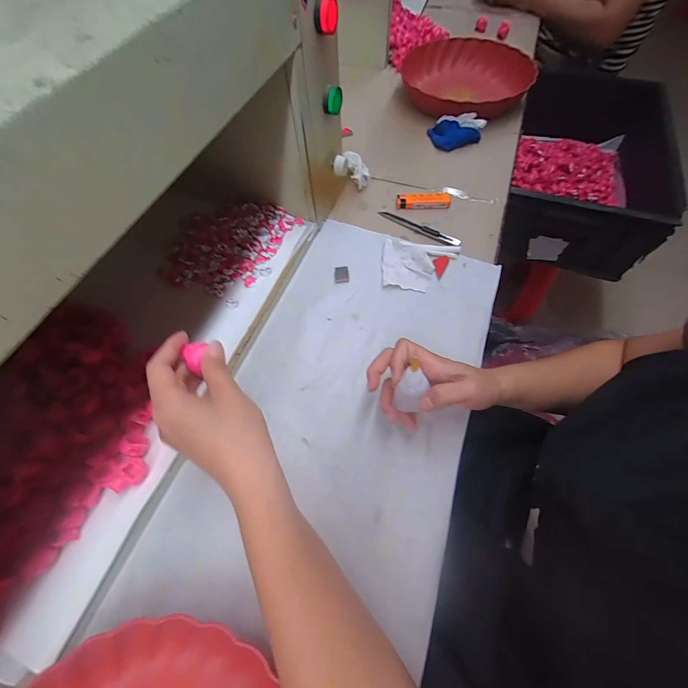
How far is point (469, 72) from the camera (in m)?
0.581
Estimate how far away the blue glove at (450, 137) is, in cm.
57.2
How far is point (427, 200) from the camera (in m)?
0.487
